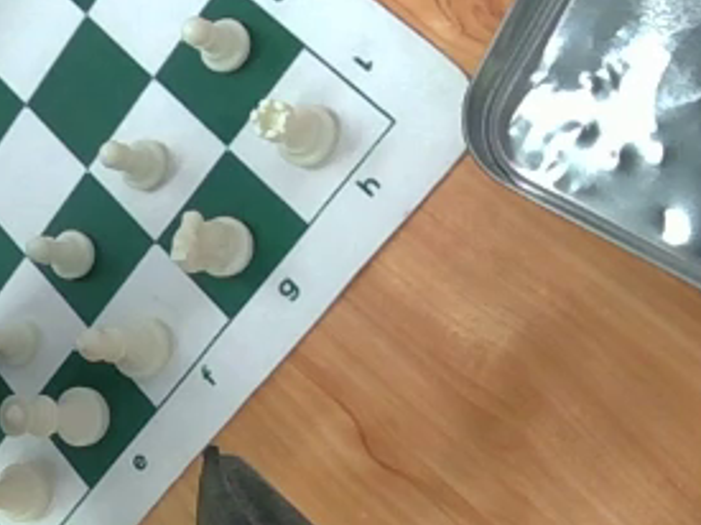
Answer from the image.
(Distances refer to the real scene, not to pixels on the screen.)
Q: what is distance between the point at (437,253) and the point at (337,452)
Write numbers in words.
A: six centimetres
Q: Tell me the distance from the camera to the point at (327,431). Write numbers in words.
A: thirty-two centimetres
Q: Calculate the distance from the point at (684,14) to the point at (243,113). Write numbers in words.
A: twelve centimetres
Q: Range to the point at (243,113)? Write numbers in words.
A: thirty-four centimetres
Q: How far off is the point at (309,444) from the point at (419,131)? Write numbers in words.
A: nine centimetres
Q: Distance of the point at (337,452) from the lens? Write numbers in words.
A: thirty-one centimetres
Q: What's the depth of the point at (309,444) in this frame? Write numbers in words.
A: thirty-two centimetres
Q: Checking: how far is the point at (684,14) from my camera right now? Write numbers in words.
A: twenty-nine centimetres
